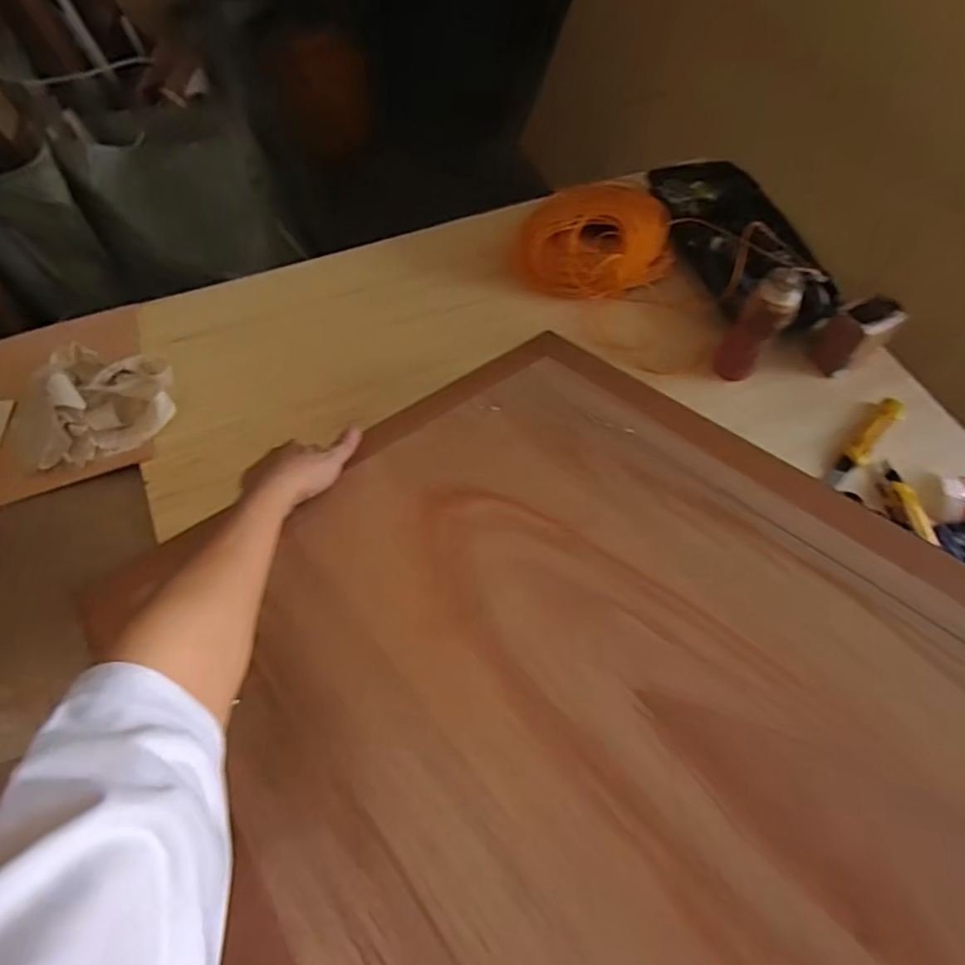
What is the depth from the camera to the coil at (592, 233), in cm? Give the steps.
Opposite edges: (513, 251), (671, 251)
Actual size parallel to the image plane ≈ 22.9 cm
Size in the image = 671 − 513 = 158 px
Focal length ≈ 600 px
Depth = focal length × actual size ÷ size in the image = 600 × 22.9 ÷ 158 = 87.0 cm
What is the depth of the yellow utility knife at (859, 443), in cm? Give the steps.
Opposite edges: (895, 398), (829, 486)
Actual size parallel to the image plane ≈ 14.3 cm
Size in the image = √((895 − 829)² + (486 − 398)²) = 110 px
Depth = focal length × actual size ÷ size in the image = 600 × 14.3 ÷ 110 = 78.0 cm
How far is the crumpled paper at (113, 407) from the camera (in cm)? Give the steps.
Opposite edges: (42, 407), (175, 407)
Actual size parallel to the image plane ≈ 16.5 cm
Size in the image = 175 − 42 = 133 px
Depth = focal length × actual size ÷ size in the image = 600 × 16.5 ÷ 133 = 74.4 cm
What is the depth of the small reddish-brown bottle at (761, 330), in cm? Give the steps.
Opposite edges: (798, 272), (719, 377)
Actual size parallel to the image plane ≈ 16.9 cm
Size in the image = √((798 − 719)² + (377 − 272)²) = 131 px
Depth = focal length × actual size ÷ size in the image = 600 × 16.9 ÷ 131 = 77.4 cm
